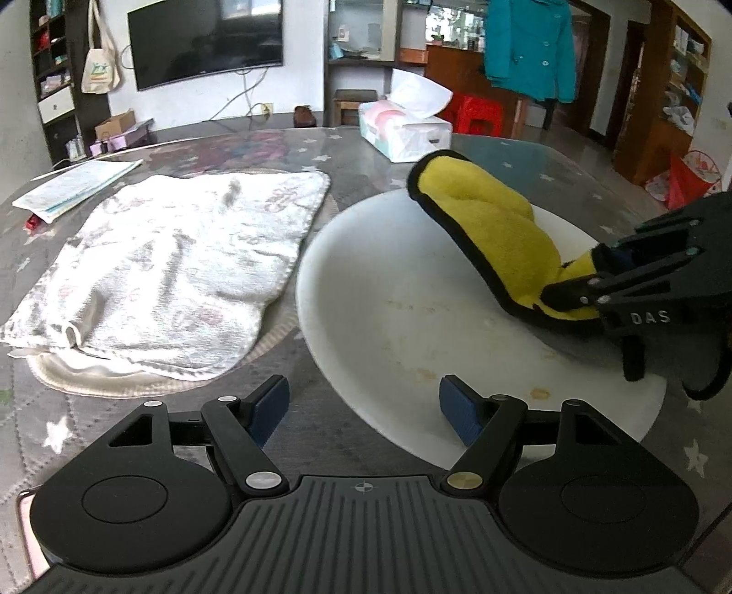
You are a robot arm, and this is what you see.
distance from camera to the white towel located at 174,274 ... 24 centimeters
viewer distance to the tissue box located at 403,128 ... 38 centimeters
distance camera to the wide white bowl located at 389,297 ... 22 centimeters
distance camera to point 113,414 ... 15 centimeters
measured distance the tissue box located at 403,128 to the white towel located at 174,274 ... 30 centimeters
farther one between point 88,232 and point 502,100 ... point 502,100
